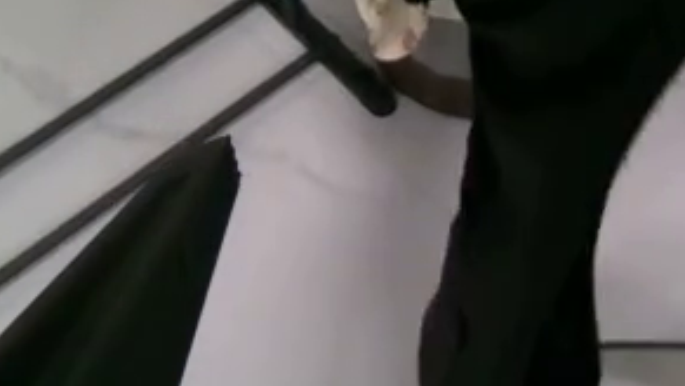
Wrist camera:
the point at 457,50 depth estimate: 85 cm
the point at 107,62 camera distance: 115 cm
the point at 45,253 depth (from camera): 101 cm
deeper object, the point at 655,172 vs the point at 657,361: the point at 655,172
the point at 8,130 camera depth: 111 cm
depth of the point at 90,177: 107 cm
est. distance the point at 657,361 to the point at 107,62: 86 cm
